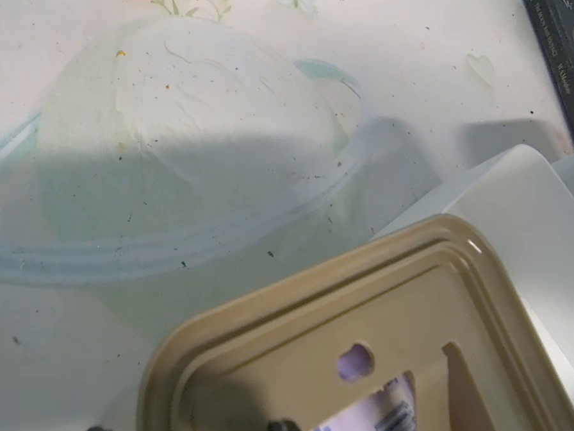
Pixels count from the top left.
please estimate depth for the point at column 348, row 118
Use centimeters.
about 30.6 centimeters
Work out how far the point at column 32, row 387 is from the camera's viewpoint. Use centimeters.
about 15.4 centimeters
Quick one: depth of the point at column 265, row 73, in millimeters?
about 278 millimeters
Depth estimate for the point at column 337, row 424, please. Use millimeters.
about 112 millimeters
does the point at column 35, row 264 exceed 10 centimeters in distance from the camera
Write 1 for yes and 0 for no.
1
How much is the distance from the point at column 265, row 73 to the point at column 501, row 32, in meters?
about 0.305 meters
